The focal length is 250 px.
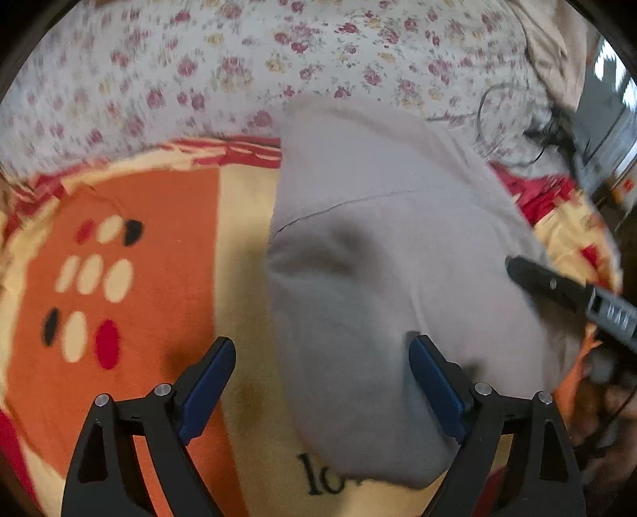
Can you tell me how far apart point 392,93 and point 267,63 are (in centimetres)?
16.7

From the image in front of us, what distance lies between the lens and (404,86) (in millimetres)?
257

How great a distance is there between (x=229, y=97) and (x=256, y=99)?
0.032 meters

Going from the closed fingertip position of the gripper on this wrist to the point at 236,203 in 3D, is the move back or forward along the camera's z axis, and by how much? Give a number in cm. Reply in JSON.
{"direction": "forward", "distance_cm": 5.8}

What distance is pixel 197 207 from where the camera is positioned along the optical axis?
18.4cm

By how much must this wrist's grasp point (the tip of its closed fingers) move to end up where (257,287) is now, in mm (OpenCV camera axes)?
(-41, -24, 24)

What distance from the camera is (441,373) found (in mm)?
76

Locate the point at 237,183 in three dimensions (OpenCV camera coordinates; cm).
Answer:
(-7.5, -7.8, 20.2)

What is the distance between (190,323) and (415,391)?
130 millimetres

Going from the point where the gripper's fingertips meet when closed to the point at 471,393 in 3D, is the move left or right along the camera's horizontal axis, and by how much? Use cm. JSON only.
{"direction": "right", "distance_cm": 5.0}

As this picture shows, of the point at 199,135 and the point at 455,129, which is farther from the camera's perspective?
the point at 455,129

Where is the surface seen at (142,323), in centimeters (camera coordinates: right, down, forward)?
(-11.5, 3.4, 12.5)

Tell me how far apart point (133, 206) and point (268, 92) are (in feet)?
0.635

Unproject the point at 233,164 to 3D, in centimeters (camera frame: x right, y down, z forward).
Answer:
(-8.9, -10.7, 21.9)

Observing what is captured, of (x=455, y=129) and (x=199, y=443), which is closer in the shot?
(x=199, y=443)

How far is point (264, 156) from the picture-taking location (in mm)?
236

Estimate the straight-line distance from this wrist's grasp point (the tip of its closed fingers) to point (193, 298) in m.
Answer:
0.084

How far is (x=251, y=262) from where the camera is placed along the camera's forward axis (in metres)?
0.163

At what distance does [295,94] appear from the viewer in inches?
9.20

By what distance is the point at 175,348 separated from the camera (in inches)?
4.85

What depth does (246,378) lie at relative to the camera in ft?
0.403

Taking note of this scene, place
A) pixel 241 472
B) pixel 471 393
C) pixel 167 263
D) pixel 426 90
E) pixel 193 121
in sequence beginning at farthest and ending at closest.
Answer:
pixel 426 90
pixel 193 121
pixel 167 263
pixel 241 472
pixel 471 393

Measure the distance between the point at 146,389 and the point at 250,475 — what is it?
0.253 ft

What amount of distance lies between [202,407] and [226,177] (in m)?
0.198

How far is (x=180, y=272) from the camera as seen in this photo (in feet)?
0.491

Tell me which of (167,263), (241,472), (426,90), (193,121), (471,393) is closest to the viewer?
(471,393)

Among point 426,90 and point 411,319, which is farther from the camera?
point 426,90
